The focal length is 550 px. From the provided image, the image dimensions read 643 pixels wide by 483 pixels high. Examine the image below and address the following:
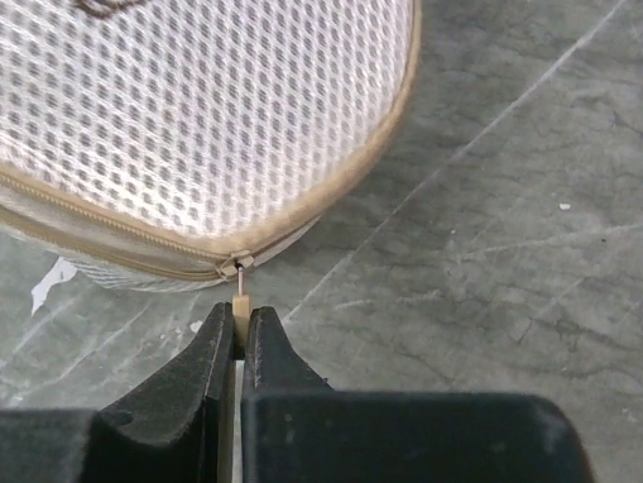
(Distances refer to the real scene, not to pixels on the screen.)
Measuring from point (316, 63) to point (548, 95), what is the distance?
145mm

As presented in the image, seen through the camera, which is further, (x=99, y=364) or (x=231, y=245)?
(x=99, y=364)

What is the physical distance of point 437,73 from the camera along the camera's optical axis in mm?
273

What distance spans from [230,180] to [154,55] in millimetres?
39

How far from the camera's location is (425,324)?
24.2 centimetres

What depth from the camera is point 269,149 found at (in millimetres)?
156

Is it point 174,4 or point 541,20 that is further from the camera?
point 541,20

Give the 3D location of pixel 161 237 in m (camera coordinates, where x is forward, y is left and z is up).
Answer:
(0.140, 0.042, 0.001)

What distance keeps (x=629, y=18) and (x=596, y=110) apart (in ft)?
0.163

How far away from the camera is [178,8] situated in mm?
147

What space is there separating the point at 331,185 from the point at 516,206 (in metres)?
0.121

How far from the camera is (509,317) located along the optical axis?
239 millimetres

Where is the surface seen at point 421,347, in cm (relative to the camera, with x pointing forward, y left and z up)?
(23.9, -4.2, -4.5)

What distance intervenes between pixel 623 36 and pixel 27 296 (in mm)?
314

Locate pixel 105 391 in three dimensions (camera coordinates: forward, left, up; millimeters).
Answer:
(249, 102, -71)

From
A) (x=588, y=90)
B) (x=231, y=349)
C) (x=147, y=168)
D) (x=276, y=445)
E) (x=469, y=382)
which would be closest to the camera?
(x=276, y=445)

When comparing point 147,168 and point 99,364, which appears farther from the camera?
point 99,364

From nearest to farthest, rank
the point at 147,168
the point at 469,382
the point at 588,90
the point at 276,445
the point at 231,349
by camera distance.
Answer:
the point at 276,445, the point at 231,349, the point at 147,168, the point at 469,382, the point at 588,90

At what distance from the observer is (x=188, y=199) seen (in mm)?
146

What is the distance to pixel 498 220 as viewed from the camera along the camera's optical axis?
9.85 inches

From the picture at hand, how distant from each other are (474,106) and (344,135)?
0.124 meters

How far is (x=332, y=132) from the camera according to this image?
0.164 meters

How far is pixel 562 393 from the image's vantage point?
0.750 ft
